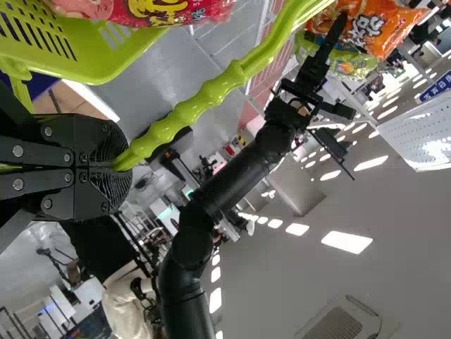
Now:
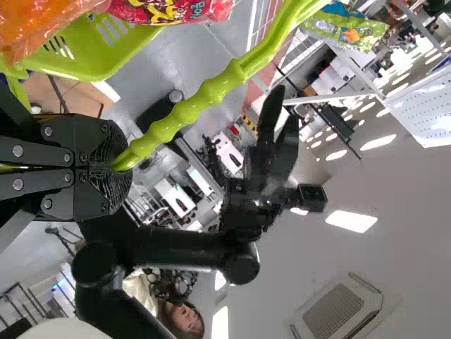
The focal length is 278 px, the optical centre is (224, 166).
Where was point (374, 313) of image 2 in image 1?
[373, 336]
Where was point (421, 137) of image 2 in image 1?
[413, 161]
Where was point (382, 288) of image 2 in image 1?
[379, 311]
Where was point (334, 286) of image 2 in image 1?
[332, 308]
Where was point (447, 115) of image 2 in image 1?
[437, 142]
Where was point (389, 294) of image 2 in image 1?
[387, 316]
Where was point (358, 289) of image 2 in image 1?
[356, 312]
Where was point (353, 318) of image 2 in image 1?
out of view
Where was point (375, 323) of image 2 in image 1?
out of view
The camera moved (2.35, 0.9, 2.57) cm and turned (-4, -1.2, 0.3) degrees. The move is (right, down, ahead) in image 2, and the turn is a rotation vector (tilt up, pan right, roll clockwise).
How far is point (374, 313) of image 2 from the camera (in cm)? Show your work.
Same point in image 1: (373, 336)
Lens distortion: small
Corrected for the turn = (373, 336) rotated by (4, 1.2, -0.3) degrees = (375, 311)
Disparity in y = 311 - 313 = -2 px, too small to triangulate
Depth by eye ~ 222.2 cm
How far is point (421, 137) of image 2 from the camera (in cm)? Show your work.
Same point in image 1: (413, 161)
Lens distortion: small
Corrected for the turn = (413, 161) rotated by (4, 1.2, -0.3) degrees = (422, 140)
Disparity in y = 140 - 137 = 3 px, too small to triangulate
Depth by eye ~ 81.7 cm
